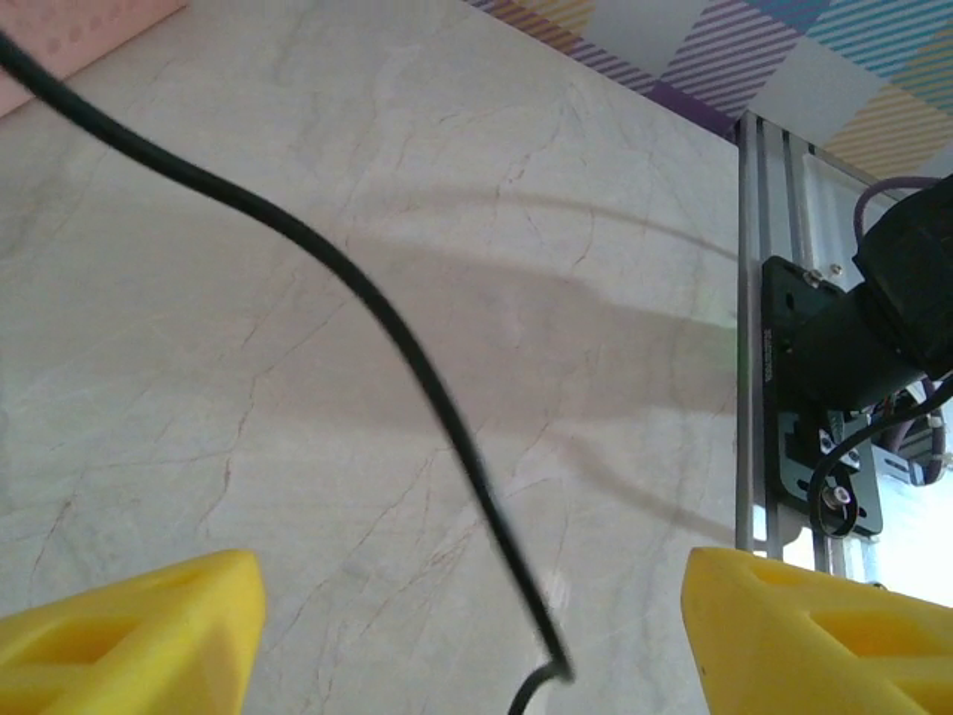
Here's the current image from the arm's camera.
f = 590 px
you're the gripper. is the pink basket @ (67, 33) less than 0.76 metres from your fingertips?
Yes

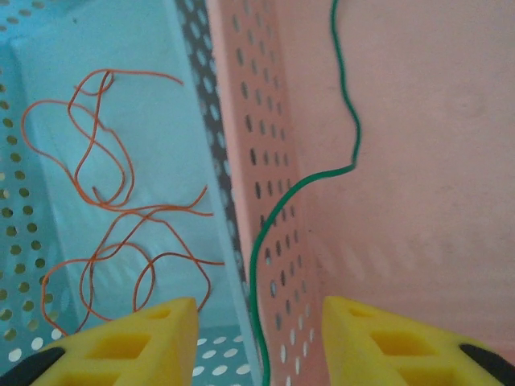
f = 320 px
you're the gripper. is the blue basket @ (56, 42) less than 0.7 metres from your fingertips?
Yes

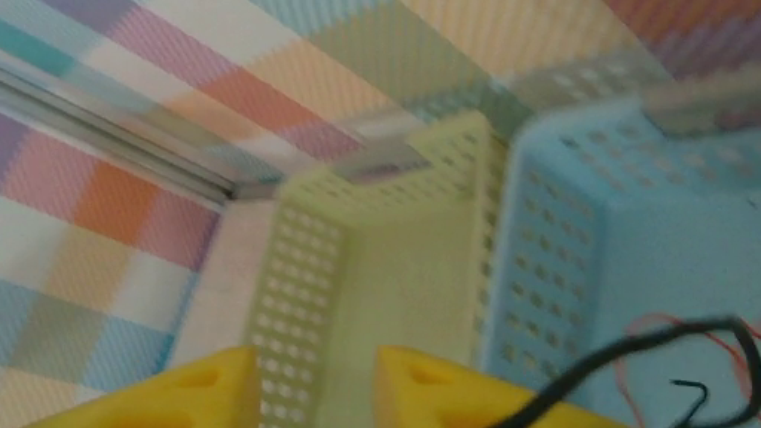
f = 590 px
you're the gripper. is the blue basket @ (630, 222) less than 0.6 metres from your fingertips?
Yes

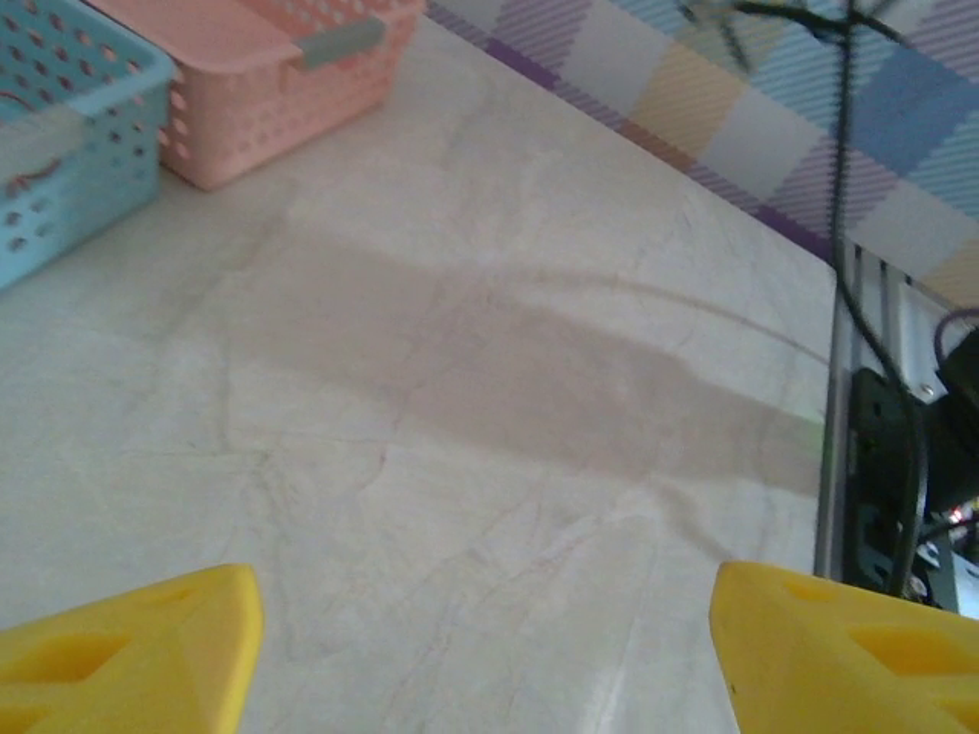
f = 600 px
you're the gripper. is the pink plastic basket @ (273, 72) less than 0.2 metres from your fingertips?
No

